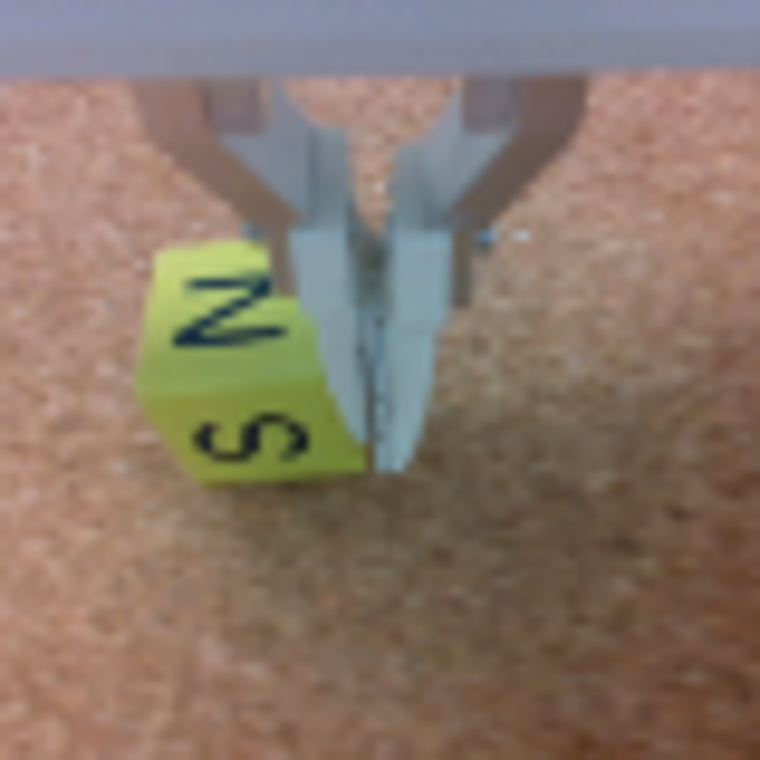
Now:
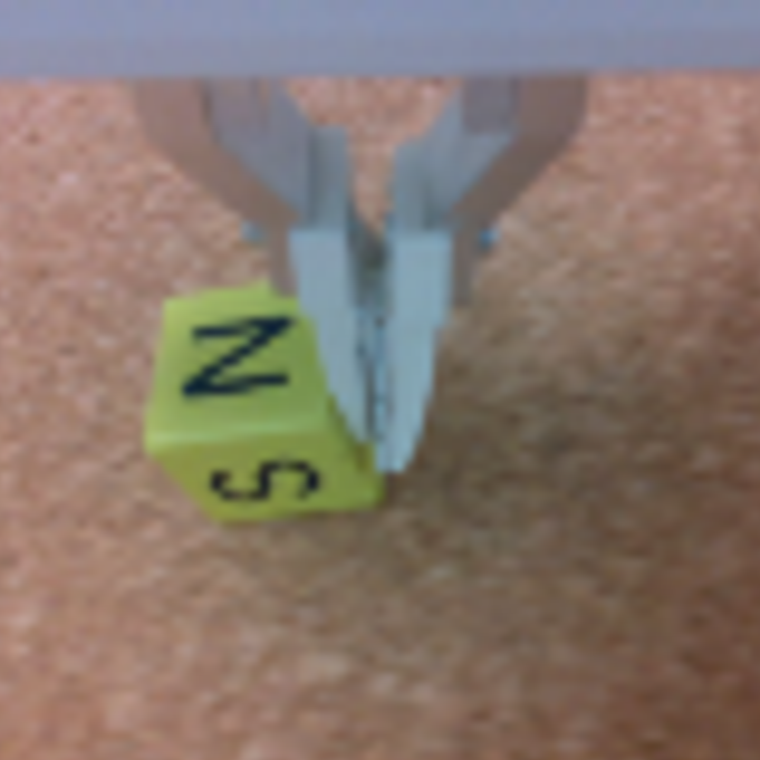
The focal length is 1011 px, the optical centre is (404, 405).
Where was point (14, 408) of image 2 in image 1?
out of view
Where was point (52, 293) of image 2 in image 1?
out of view
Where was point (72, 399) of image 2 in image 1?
out of view
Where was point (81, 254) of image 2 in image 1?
out of view
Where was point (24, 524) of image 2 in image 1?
out of view
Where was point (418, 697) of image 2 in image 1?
out of view
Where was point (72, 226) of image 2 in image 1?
out of view
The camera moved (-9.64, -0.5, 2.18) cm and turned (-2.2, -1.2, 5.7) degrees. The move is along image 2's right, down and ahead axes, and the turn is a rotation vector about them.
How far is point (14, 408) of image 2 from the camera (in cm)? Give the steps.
In image 1: out of view, so can't triangulate
Depth by eye ≈ 23.2 cm
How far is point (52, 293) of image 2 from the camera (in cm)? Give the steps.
In image 1: out of view, so can't triangulate
Depth by eye ≈ 24.8 cm
